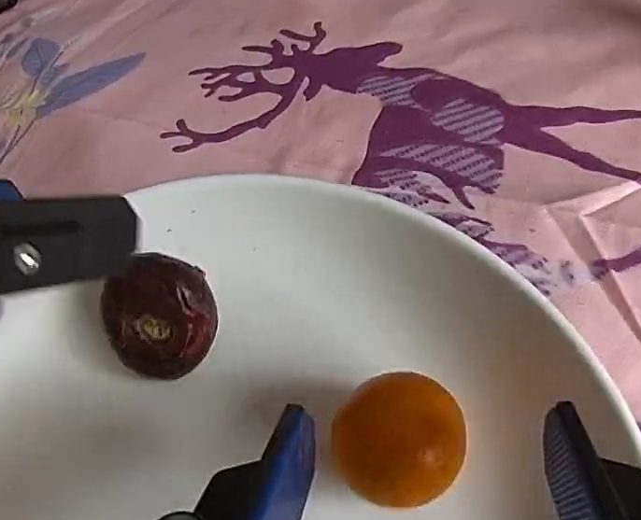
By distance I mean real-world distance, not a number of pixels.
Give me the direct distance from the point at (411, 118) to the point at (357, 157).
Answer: 0.032 m.
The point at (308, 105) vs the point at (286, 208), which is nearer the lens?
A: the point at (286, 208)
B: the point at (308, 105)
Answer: A: the point at (286, 208)
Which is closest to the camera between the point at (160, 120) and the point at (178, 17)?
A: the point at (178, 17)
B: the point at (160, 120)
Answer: B: the point at (160, 120)
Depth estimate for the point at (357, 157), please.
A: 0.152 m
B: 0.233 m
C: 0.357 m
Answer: B: 0.233 m
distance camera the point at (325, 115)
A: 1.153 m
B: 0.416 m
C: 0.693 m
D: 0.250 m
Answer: D: 0.250 m
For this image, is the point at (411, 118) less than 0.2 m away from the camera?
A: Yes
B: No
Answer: B: No
